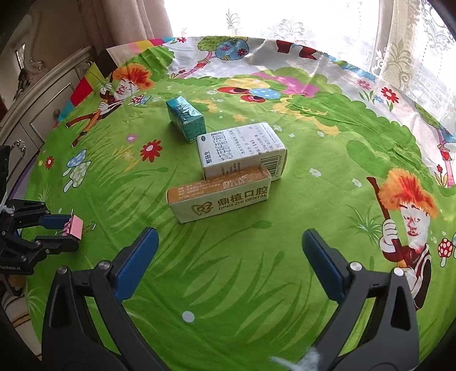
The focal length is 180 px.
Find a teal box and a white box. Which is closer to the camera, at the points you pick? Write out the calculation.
Teal box: pixel (185, 118), depth ≈ 18.6 cm
White box: pixel (233, 149), depth ≈ 13.5 cm
Compare the depths: 13.5 < 18.6
Answer: white box
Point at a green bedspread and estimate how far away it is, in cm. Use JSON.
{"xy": [228, 294], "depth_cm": 10.8}
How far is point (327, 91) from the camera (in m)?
0.257
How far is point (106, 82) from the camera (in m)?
0.318
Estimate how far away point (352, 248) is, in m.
0.115
